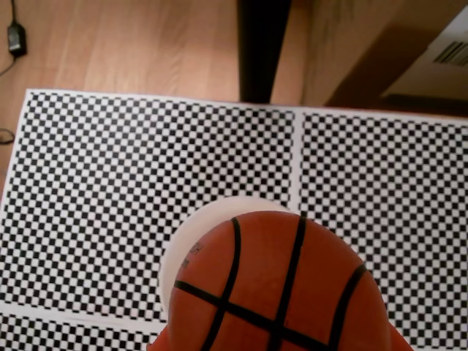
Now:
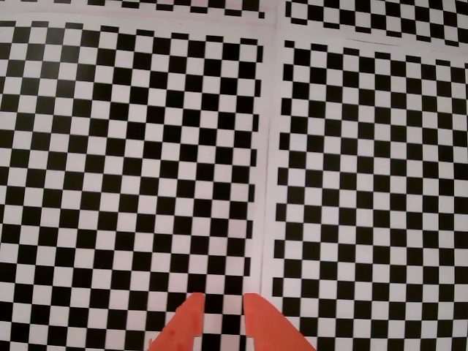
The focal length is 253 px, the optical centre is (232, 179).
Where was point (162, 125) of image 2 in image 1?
out of view
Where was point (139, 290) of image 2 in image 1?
out of view
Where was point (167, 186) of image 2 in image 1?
out of view
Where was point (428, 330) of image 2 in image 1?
out of view
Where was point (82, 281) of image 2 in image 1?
out of view
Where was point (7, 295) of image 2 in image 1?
out of view
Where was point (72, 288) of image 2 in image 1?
out of view
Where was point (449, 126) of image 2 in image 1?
out of view
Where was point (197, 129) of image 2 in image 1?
out of view
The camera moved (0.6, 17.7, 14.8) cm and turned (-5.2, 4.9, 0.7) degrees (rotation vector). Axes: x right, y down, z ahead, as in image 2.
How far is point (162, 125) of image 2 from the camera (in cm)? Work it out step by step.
Same point in image 1: out of view, so can't triangulate
Depth ≈ 9.9 cm
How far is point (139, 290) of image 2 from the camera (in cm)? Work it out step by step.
Same point in image 1: out of view, so can't triangulate
Depth ≈ 9.7 cm
